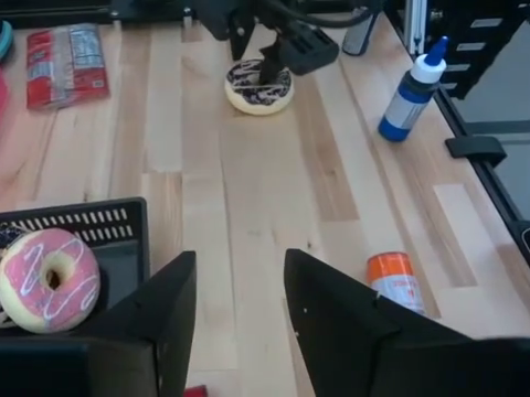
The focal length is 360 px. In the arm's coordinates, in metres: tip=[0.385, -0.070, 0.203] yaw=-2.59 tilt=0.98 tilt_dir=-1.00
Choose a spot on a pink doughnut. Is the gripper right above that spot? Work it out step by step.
Pink doughnut: pixel (46, 279)
Where the gripper would land: (237, 385)
Error right in the image ~ -0.143 m
Error up in the image ~ 0.065 m
Image right, in the arm's axes = (cos(yaw), sin(yaw)) = (cos(-2.59), sin(-2.59)) = (-0.852, -0.524)
Image up, in the arm's axes = (-sin(yaw), cos(yaw)) = (0.524, -0.852)
Move = error right * image right + error up * image up = -0.143 * (-0.852, -0.524) + 0.065 * (0.524, -0.852) = (0.156, 0.020) m
New position = tip + move = (0.385, -0.070) + (0.156, 0.020) = (0.541, -0.050) m
Distance to move = sqrt(0.156**2 + 0.020**2) = 0.157 m
Lined up (within 0.02 m)? 0.157 >= 0.02, so no
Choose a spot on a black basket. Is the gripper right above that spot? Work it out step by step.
Black basket: pixel (105, 221)
Where the gripper would land: (237, 385)
Error right in the image ~ -0.113 m
Error up in the image ~ 0.127 m
Image right, in the arm's axes = (cos(yaw), sin(yaw)) = (cos(-2.59), sin(-2.59)) = (-0.852, -0.524)
Image up, in the arm's axes = (-sin(yaw), cos(yaw)) = (0.524, -0.852)
Move = error right * image right + error up * image up = -0.113 * (-0.852, -0.524) + 0.127 * (0.524, -0.852) = (0.163, -0.049) m
New position = tip + move = (0.385, -0.070) + (0.163, -0.049) = (0.548, -0.119) m
Distance to move = sqrt(0.163**2 + (-0.049)**2) = 0.170 m
Lined up (within 0.02 m)? 0.170 >= 0.02, so no
